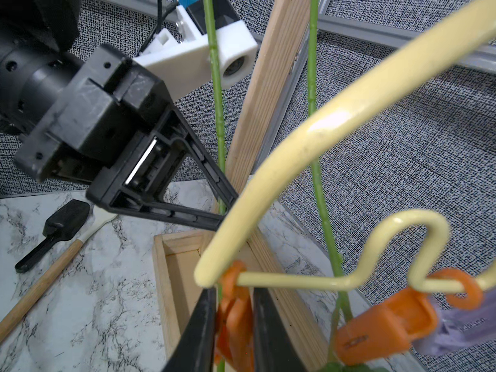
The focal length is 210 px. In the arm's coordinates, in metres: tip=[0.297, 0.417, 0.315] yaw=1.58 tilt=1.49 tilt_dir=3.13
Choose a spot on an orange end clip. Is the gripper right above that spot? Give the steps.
Orange end clip: pixel (234, 322)
Going straight down, the gripper lands at: (234, 299)
Error right in the image ≈ -0.002 m
Error up in the image ≈ -0.013 m
Image right, in the arm's axes = (cos(yaw), sin(yaw)) = (cos(1.58), sin(1.58)) = (-0.009, 1.000)
Image up, in the arm's axes = (-sin(yaw), cos(yaw)) = (-1.000, -0.009)
Move = error right × image right + error up × image up = -0.002 × (-0.009, 1.000) + (-0.013) × (-1.000, -0.009) = (0.013, -0.002) m
Goal = tip + move = (0.297, 0.417) + (0.013, -0.002) = (0.310, 0.415) m
Length of the move = √(0.013² + (-0.002)²) = 0.013 m
Lined up (within 0.02 m)? 0.013 < 0.02, so yes
